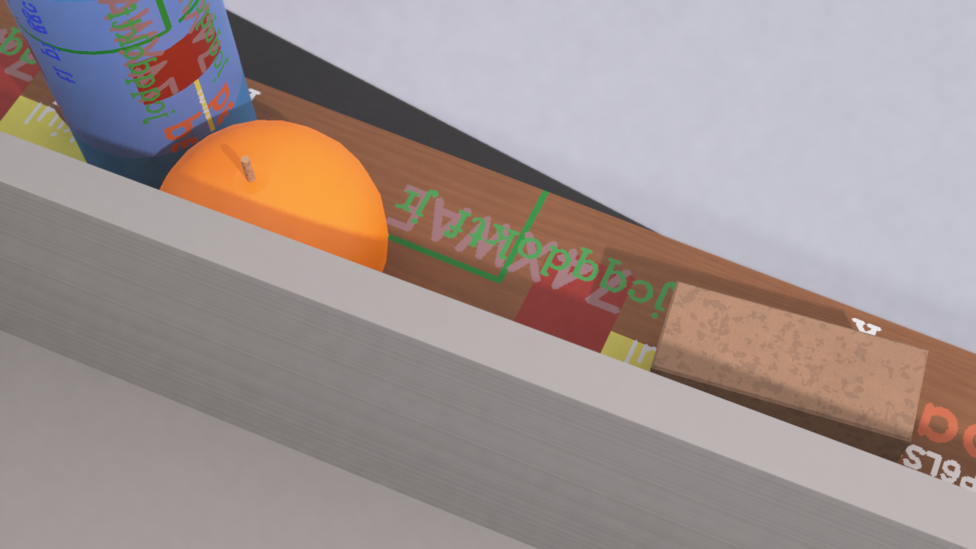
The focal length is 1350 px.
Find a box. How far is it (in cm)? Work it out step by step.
Location: (794, 368)
Endpoints: (662, 331), (917, 407)
Apparent size = sqrt((917 - 662)**2 + (407 - 331)**2) = 266 px
Actual size ~ 7.5 cm
Depth = focal length * actual size / apparent size = 1350 * 7.5 / 266 = 38.1 cm
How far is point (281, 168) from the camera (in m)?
0.395
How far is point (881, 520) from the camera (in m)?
0.288
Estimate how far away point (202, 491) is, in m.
0.415
